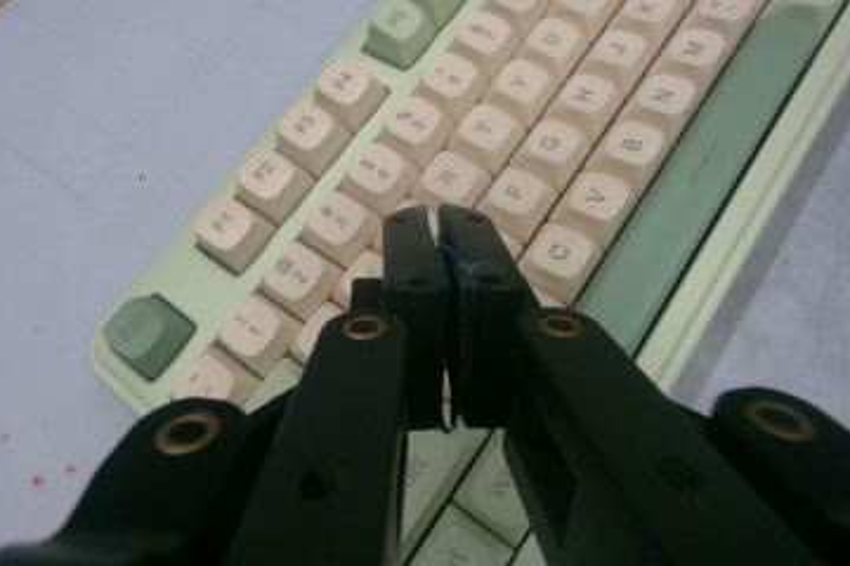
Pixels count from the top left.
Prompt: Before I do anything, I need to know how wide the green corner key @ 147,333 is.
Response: around 20 mm

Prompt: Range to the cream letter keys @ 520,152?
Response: around 146 mm

